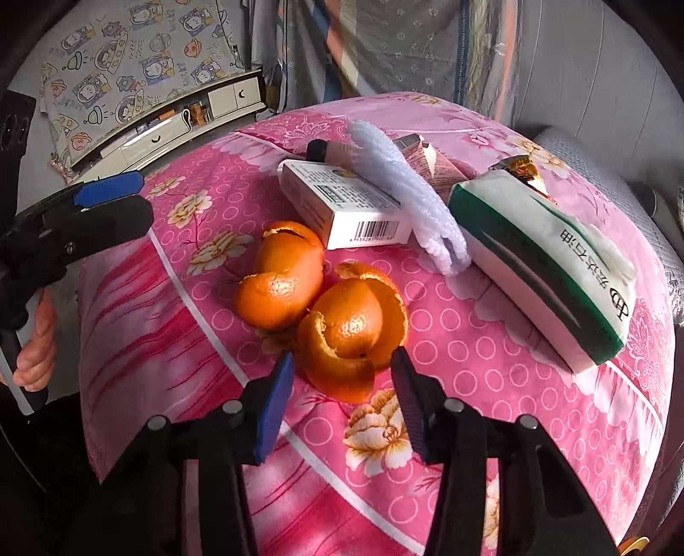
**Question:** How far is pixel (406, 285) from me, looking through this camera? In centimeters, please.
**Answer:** Approximately 16.6 centimeters.

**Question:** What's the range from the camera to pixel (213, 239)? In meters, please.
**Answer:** About 0.192 meters from the camera.

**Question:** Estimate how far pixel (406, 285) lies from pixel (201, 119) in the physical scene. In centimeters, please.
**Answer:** Roughly 234.9 centimeters in a straight line.

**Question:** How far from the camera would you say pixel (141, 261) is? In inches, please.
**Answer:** 7.1 inches from the camera.

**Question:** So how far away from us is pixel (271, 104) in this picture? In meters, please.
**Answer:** Estimated at 1.799 meters.

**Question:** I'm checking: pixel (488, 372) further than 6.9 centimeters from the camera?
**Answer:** Yes.

